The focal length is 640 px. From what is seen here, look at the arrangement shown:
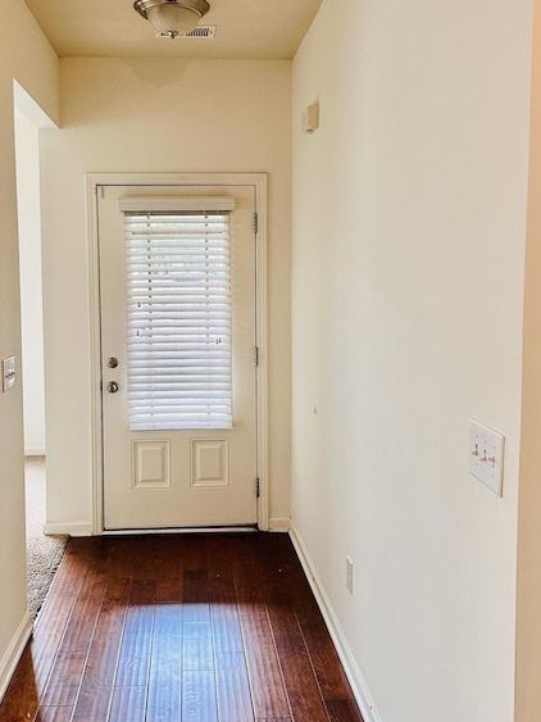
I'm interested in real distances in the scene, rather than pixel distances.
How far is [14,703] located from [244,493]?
182cm

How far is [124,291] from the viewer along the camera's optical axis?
3631mm

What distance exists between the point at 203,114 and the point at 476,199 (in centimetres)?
255

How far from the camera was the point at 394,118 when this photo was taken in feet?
6.17

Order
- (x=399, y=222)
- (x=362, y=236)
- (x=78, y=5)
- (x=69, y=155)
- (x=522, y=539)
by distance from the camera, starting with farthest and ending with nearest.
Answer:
1. (x=69, y=155)
2. (x=78, y=5)
3. (x=362, y=236)
4. (x=399, y=222)
5. (x=522, y=539)

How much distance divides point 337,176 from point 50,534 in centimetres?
267

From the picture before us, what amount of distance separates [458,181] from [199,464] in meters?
2.73

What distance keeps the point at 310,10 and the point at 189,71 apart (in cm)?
91

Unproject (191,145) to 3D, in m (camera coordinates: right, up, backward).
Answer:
(-0.45, 1.24, -3.57)

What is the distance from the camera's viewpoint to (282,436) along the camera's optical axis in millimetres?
3861

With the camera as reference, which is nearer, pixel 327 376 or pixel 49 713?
pixel 49 713

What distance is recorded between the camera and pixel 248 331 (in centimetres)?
376

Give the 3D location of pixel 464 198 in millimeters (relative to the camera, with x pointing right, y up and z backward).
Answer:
(432, 366, -1438)

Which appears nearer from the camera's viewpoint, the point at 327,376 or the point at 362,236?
the point at 362,236

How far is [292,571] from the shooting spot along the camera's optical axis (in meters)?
3.41

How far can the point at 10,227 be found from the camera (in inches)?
98.7

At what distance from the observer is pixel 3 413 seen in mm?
2415

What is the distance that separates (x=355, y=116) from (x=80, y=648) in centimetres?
239

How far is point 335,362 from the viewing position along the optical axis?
269 cm

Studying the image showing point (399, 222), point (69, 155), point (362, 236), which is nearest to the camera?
point (399, 222)

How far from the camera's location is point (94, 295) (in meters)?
3.63

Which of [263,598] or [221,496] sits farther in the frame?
[221,496]

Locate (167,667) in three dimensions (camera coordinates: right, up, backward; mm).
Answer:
(-413, -1207, -2561)
